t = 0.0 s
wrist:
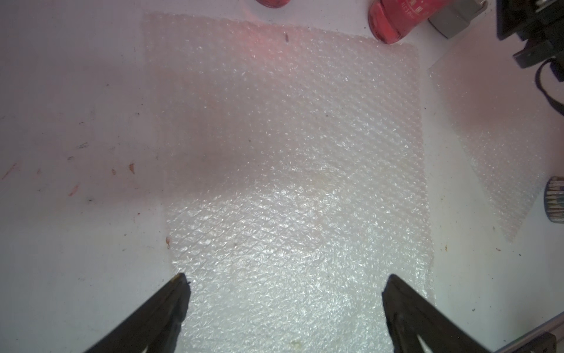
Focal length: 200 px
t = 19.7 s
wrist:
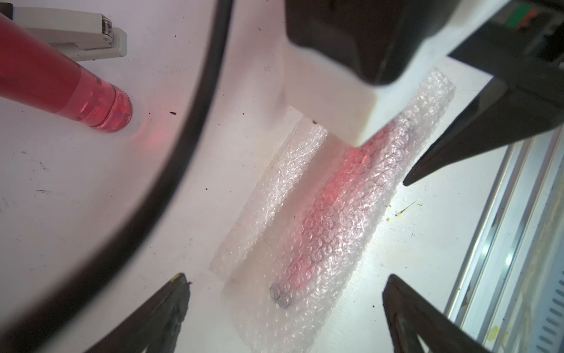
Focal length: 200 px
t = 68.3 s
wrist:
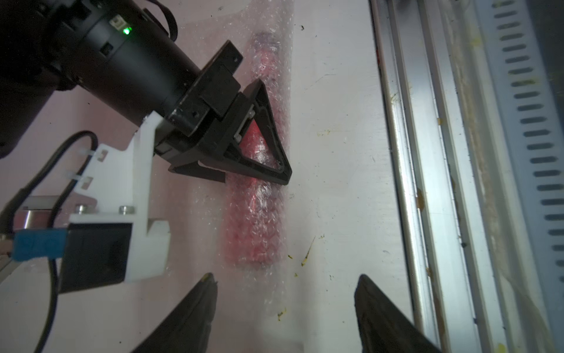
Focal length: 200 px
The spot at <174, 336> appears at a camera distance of 6.2 cm.
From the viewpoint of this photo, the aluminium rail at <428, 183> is 18.3 cm away.
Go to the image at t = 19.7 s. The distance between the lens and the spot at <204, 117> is 24.6 cm.
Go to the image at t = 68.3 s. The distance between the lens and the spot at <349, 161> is 20.1 cm.
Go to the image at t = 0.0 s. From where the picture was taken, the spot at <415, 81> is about 25.7 cm away.
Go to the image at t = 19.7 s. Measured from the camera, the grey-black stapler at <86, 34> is 22.4 cm away.
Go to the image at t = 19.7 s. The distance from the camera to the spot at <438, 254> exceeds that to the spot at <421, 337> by 16.5 cm.
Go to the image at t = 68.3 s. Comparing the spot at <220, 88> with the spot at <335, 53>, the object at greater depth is the spot at <335, 53>.
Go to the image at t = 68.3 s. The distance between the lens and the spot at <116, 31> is 10.1 cm.
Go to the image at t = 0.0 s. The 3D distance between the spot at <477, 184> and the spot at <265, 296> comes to 34.4 cm.
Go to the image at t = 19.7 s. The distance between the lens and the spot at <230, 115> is 24.6 cm.
